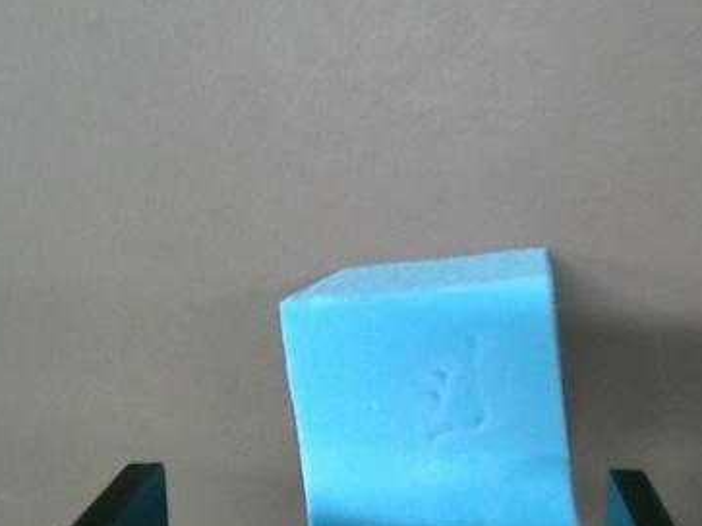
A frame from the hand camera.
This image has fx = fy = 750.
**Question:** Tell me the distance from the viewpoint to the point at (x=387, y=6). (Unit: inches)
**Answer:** approximately 8.3 in

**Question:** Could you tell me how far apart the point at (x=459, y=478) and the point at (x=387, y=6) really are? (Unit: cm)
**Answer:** approximately 13.1 cm

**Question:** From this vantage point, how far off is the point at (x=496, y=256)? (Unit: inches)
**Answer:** approximately 8.1 in

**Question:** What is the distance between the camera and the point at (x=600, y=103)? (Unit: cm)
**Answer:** approximately 19.9 cm

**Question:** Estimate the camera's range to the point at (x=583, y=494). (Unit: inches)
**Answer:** approximately 8.4 in

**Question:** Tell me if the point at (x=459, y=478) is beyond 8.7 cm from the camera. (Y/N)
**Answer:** Y

